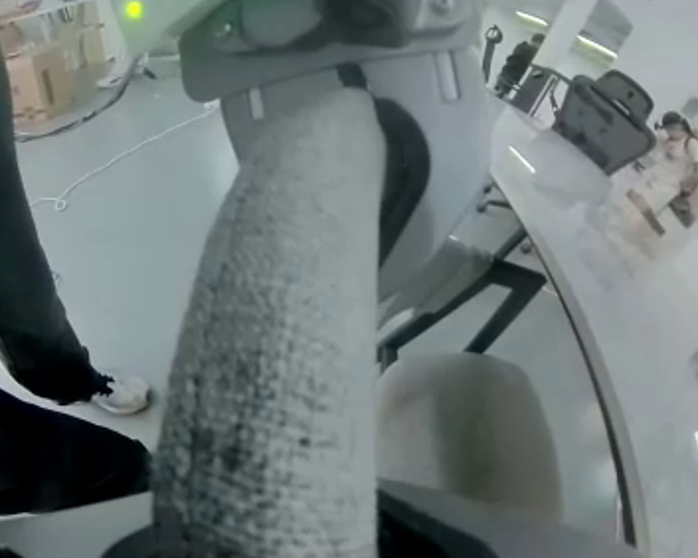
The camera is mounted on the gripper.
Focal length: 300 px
**Question:** which one closer to camera, the surface at x=78, y=309 or the surface at x=76, y=143?
**Answer:** The surface at x=78, y=309 is nearer.

**Question:** What distance separates the surface at x=52, y=186 from the camera? In meters, please.
**Answer:** Looks like 1.04 meters.

**Question:** From the camera's point of view, is the surface at x=50, y=210 more than 0.8 meters away? Return a boolean.
**Answer:** True

**Question:** how far between the surface at x=50, y=210 and the surface at x=78, y=309
In meters, please.
**Answer:** Just about 0.63 meters.

**Question:** So how far away from us is the surface at x=139, y=159 in this picture? In meters, please.
**Answer:** Around 1.35 meters.

**Question:** How far off is the surface at x=173, y=159 from whoever took this picture? In meters, please.
**Answer:** Close to 1.41 meters.

